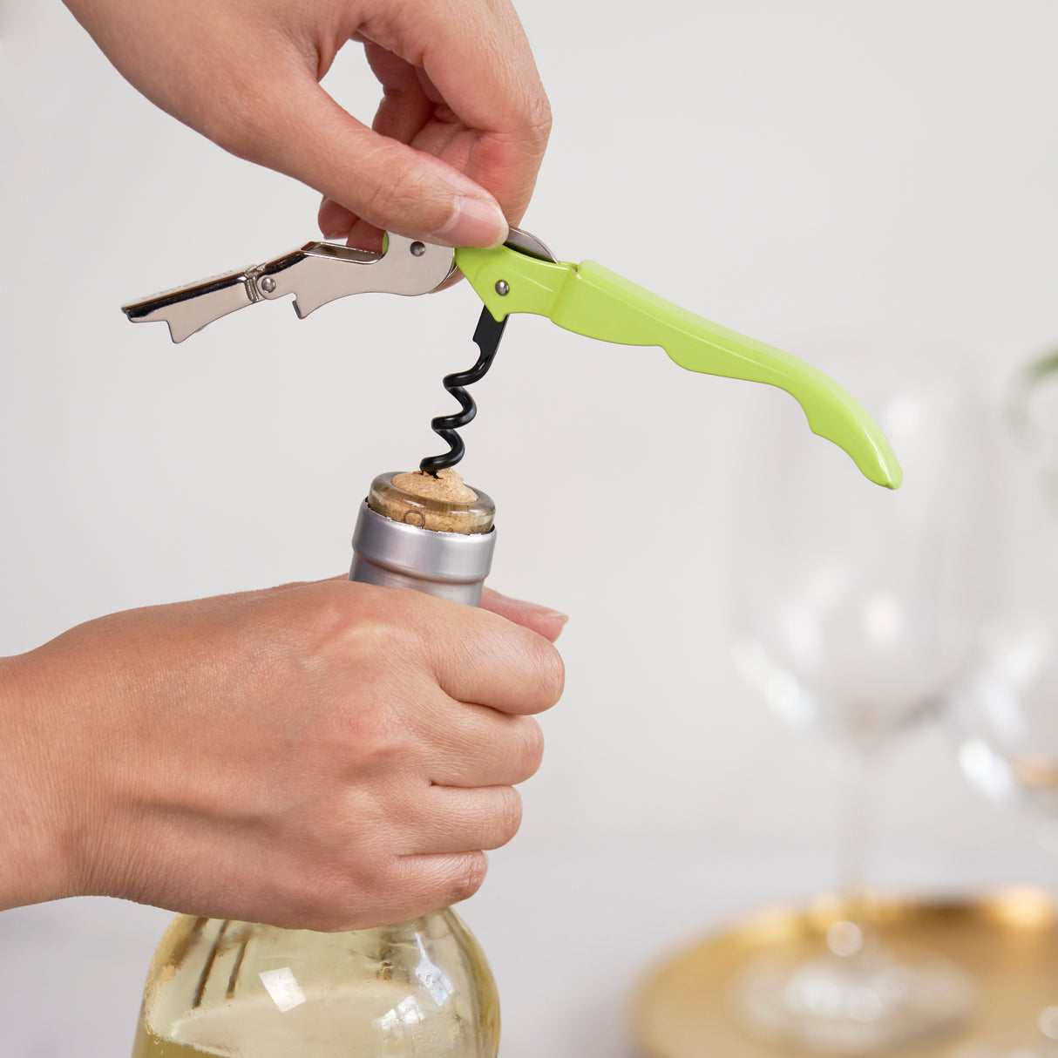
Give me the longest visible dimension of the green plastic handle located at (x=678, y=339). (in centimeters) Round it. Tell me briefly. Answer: Tip to tip, the green plastic handle located at (x=678, y=339) measures about 11 cm.
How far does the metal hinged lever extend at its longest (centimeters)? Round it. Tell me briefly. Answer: The span of the metal hinged lever along its longest direction is 8 cm.
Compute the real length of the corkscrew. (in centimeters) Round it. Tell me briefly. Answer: From one end to the other, the corkscrew is roughly 18 cm.
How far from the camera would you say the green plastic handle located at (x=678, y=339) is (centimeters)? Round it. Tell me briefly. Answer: The green plastic handle located at (x=678, y=339) appears at a camera distance of 43 cm.
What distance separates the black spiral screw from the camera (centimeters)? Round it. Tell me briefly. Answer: In camera coordinates, the black spiral screw has a depth of 47 cm.
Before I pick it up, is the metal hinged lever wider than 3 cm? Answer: Nope
